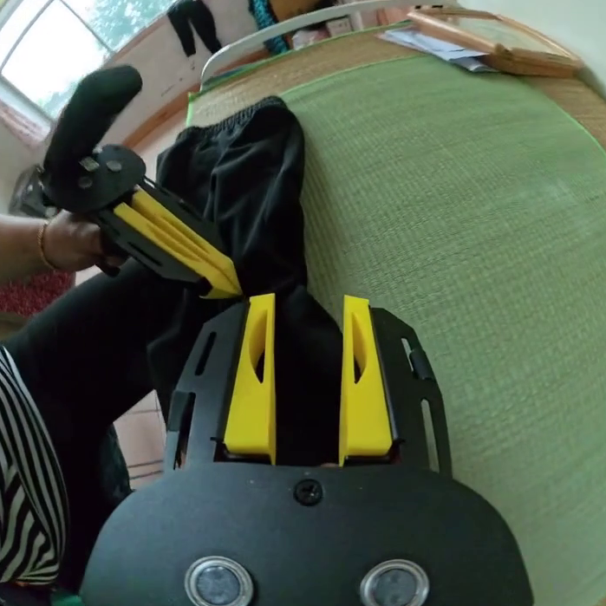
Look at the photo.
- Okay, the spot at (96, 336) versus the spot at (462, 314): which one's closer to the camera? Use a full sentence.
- Weighing the spot at (96, 336) against the spot at (462, 314) for camera distance, the nearer is the spot at (462, 314).
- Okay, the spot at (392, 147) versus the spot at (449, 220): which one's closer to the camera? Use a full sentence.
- Weighing the spot at (392, 147) against the spot at (449, 220) for camera distance, the nearer is the spot at (449, 220).
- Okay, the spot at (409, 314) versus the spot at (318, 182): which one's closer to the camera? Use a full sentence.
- Weighing the spot at (409, 314) against the spot at (318, 182) for camera distance, the nearer is the spot at (409, 314).
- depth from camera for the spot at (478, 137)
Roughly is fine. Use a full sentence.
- The spot at (478, 137) has a depth from the camera of 283 millimetres.
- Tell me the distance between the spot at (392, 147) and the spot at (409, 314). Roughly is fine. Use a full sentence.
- The distance separating the spot at (392, 147) and the spot at (409, 314) is roughly 274 millimetres.
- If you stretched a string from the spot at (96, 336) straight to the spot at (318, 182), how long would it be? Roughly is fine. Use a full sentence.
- The spot at (318, 182) lies at a distance from the spot at (96, 336) of about 438 millimetres.
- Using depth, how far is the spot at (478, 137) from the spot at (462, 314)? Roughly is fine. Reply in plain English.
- Straight-line distance, the spot at (478, 137) to the spot at (462, 314): 315 millimetres.
